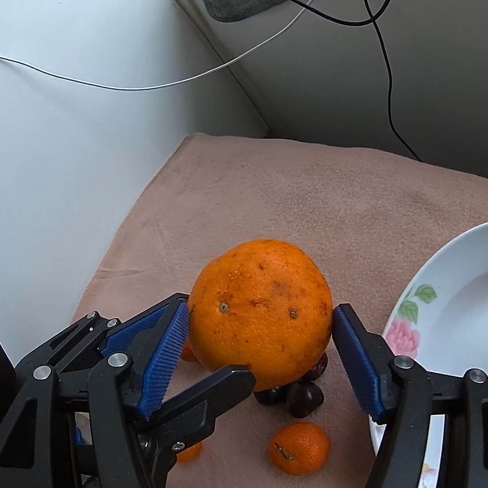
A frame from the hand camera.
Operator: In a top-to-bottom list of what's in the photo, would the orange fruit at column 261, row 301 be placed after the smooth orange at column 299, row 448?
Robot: no
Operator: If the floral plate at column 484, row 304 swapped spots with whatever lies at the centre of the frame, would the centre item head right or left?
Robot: right
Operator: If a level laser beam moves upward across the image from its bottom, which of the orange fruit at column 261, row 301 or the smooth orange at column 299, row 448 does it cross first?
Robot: the smooth orange
